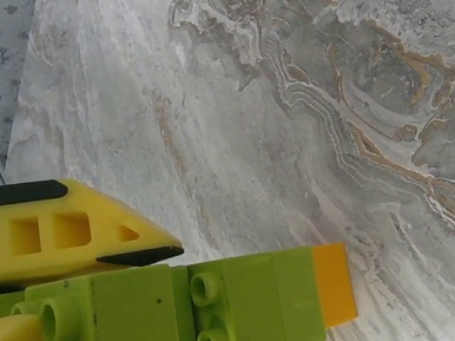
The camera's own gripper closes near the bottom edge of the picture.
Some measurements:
Input: How far is the separate lime-green brick seen at <295, 280> in front of your fingers, counting only the gripper's forward direction in inches?
Output: The along-axis distance from the fingertips to the separate lime-green brick seen at <295, 280> works out to 2.0 inches.
Input: Is the separate lime-green brick seen at <295, 280> within 0.5 inches of the gripper's line of approach?
Output: no
